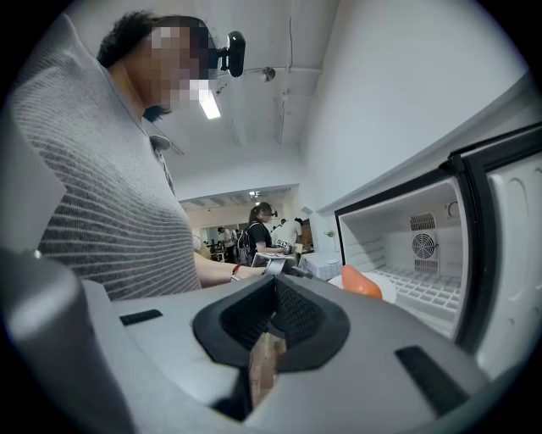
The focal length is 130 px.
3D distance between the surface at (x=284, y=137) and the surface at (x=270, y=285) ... 3.0 m.
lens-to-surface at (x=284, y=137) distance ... 2.6 m.
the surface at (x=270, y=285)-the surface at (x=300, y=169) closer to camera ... The surface at (x=270, y=285).
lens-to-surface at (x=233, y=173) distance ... 2.6 m.
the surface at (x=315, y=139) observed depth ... 2.0 m.
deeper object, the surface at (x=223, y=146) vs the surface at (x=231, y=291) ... The surface at (x=223, y=146).
